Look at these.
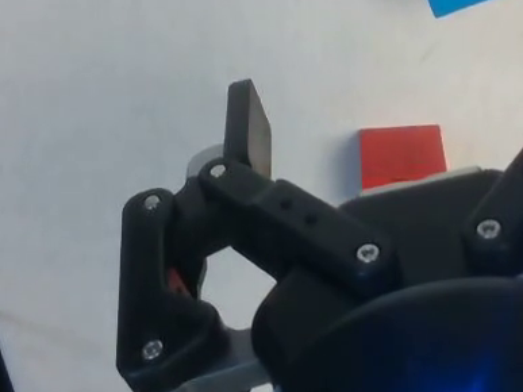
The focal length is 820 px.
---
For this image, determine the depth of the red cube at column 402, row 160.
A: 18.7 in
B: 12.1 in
A
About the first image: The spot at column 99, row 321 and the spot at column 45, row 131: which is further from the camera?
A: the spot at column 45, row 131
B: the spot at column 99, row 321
B
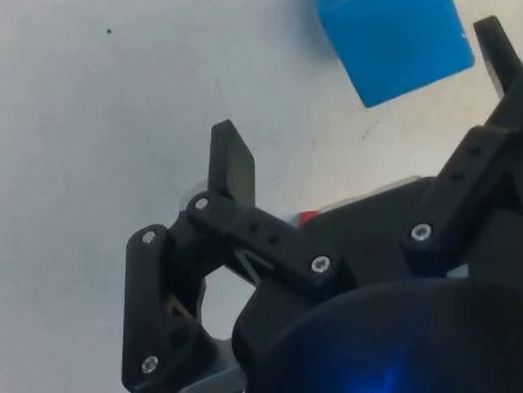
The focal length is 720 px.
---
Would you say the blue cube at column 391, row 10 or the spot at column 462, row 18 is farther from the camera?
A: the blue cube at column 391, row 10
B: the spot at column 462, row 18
B
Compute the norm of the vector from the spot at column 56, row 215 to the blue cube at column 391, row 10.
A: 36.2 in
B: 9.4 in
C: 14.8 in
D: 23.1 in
B
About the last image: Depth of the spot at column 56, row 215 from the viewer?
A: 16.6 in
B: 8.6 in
A
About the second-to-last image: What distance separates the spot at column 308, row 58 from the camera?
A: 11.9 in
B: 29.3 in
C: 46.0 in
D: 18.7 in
D
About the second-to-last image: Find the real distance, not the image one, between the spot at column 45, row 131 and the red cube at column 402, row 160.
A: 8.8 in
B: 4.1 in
A
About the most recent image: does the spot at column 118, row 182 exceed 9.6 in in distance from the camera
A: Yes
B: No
A
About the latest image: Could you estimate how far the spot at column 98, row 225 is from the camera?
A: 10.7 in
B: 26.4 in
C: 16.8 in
C
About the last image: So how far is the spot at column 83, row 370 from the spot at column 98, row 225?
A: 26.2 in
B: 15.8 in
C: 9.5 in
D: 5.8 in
D
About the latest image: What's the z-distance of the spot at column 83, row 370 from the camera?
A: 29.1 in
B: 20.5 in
B
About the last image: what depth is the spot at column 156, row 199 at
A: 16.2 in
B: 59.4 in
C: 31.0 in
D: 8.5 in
A
